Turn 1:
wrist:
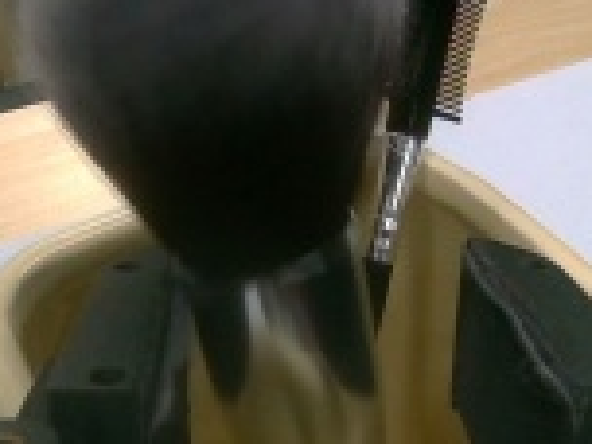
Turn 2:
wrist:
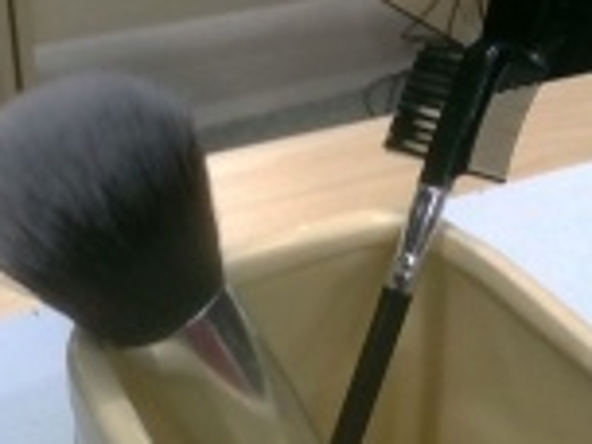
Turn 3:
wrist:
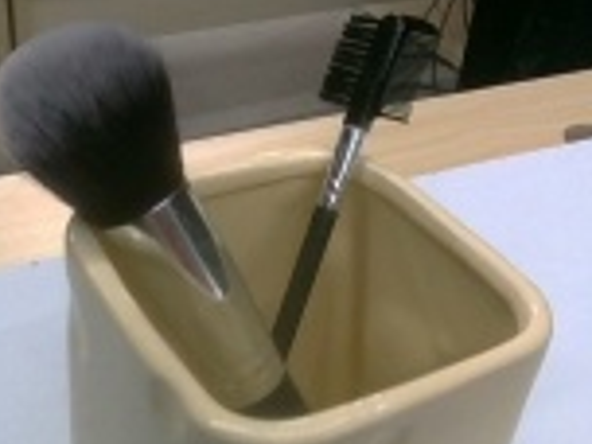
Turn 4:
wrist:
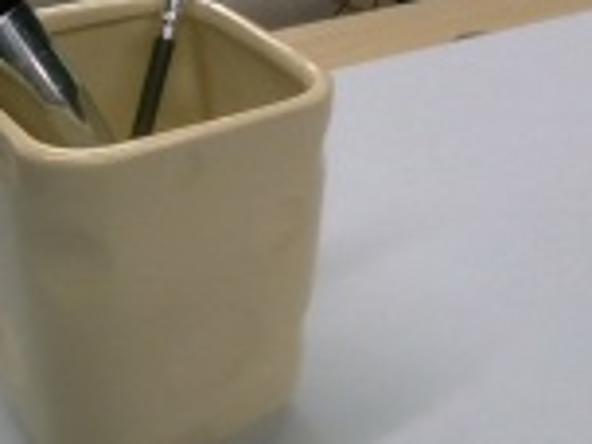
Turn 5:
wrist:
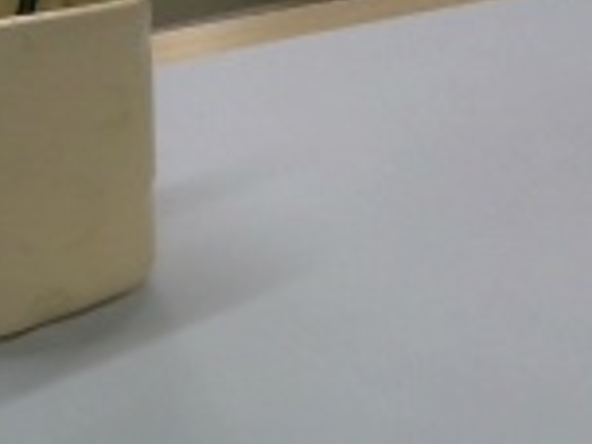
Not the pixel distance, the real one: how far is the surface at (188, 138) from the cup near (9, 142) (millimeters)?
Approx. 178 millimetres.
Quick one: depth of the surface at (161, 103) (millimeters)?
Approx. 448 millimetres.
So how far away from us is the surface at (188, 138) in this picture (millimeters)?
Approx. 415 millimetres.
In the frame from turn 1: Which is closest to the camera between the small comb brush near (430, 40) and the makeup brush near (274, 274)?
The makeup brush.
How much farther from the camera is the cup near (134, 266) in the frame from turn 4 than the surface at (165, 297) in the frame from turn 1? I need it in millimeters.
95 millimetres.
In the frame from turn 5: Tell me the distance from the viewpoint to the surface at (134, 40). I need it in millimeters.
Approx. 254 millimetres.
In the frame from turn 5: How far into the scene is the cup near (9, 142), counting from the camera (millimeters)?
Approx. 240 millimetres.
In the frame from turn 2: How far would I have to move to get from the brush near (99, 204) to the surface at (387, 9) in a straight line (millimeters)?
Approx. 1808 millimetres.
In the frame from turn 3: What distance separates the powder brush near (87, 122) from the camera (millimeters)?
Approx. 152 millimetres.
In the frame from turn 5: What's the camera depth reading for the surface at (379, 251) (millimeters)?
Approx. 341 millimetres.
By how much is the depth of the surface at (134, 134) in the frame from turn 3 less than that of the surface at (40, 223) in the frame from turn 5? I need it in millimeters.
102 millimetres.
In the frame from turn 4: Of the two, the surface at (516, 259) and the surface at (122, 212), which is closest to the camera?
The surface at (122, 212).
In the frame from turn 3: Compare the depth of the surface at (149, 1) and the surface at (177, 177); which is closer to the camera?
The surface at (177, 177).
